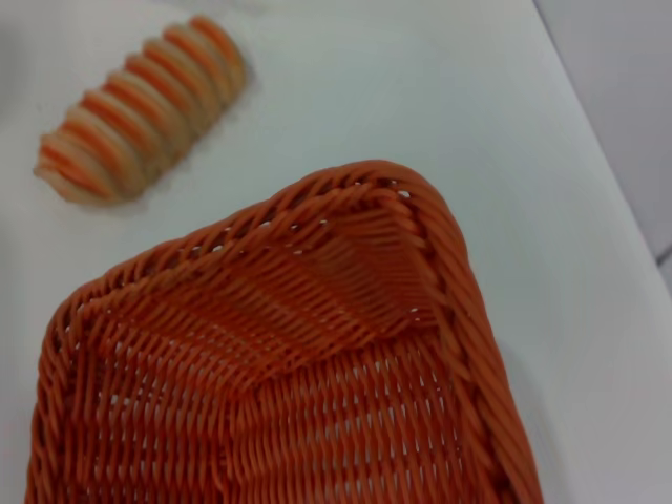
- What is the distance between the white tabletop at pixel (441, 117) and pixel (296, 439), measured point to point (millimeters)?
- My estimate is 226 millimeters.
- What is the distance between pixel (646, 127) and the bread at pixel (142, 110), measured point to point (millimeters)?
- My estimate is 289 millimeters.
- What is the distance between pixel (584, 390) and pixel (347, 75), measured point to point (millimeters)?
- My estimate is 248 millimeters.
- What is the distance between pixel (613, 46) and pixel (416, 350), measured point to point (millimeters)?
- My estimate is 220 millimeters.
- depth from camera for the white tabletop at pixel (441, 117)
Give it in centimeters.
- Roughly 42 centimeters from the viewpoint.
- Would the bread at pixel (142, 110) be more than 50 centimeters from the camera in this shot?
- No.
